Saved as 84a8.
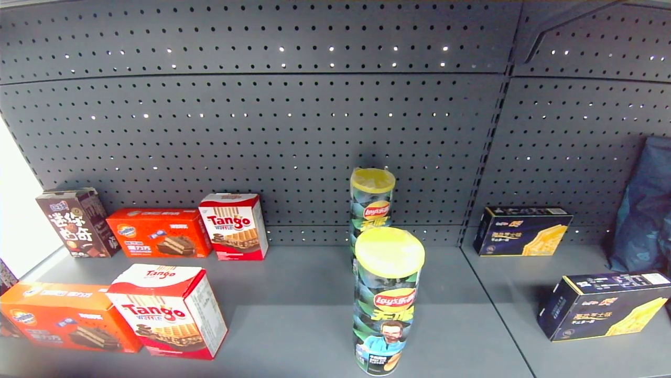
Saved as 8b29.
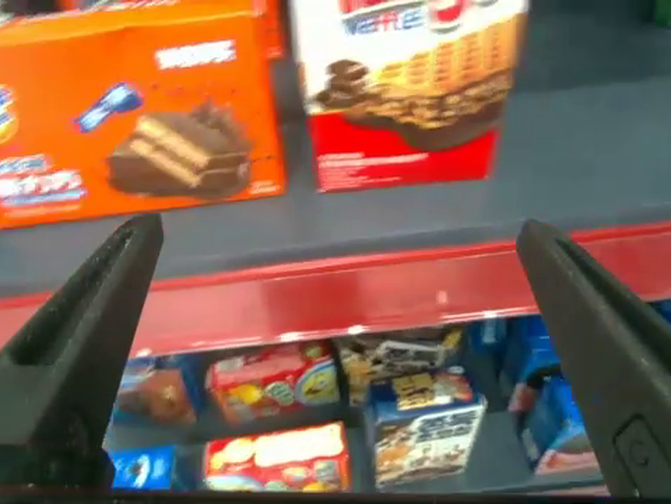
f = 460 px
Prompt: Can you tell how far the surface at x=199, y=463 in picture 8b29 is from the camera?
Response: About 0.548 meters

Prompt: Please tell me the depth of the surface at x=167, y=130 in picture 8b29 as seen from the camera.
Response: About 0.231 meters

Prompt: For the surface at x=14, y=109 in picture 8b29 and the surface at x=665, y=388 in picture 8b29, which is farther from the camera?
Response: The surface at x=14, y=109 in picture 8b29

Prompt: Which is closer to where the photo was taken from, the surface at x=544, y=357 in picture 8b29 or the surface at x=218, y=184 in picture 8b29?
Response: The surface at x=218, y=184 in picture 8b29

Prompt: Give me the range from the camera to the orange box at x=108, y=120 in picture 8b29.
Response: About 0.224 meters

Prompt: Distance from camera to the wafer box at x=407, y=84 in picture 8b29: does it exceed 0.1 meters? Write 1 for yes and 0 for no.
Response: 1

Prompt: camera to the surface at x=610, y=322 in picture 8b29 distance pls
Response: About 0.091 meters

